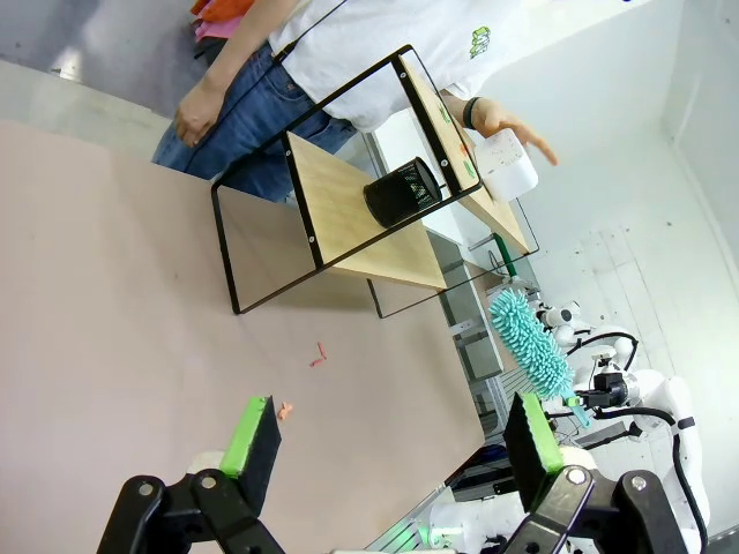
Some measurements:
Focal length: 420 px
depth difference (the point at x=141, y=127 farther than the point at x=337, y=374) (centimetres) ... 62.6
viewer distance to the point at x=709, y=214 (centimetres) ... 282.7
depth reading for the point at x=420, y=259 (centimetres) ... 75.2
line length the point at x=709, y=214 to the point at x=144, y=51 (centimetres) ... 427.6
